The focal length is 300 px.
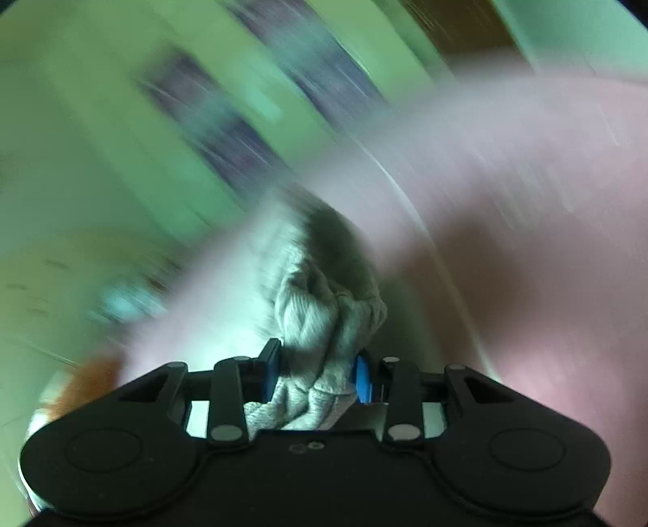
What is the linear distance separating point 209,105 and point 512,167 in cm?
183.4

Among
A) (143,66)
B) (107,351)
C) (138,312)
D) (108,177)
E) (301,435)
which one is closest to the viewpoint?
(301,435)

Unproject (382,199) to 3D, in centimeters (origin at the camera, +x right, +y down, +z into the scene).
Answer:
(8.9, -11.8, 41.6)

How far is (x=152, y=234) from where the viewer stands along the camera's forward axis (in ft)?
5.959

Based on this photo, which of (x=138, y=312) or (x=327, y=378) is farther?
(x=138, y=312)

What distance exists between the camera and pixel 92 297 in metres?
1.174

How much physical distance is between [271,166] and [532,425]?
1.902 meters

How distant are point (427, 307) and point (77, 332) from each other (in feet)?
4.731

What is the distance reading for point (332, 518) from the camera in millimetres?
38

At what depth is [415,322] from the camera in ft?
0.719

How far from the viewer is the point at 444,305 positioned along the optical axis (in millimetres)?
212

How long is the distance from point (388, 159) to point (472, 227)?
0.326m

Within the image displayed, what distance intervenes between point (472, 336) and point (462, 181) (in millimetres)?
218

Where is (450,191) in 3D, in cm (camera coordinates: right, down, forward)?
(15.1, -10.5, 31.7)

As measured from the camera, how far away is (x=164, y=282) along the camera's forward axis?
3.527 feet

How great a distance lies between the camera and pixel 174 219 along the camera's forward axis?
1.956 metres

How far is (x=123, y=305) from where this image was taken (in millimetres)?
1006

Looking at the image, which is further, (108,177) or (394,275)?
(108,177)

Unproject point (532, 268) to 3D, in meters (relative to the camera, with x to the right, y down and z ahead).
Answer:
(0.150, -0.010, 0.177)

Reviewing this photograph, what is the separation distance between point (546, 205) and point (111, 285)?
1.711 meters

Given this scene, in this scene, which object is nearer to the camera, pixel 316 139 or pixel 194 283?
pixel 194 283

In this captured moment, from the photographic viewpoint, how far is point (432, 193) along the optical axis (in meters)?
0.340

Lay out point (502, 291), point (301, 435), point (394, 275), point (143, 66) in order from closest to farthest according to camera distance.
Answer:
point (301, 435)
point (502, 291)
point (394, 275)
point (143, 66)
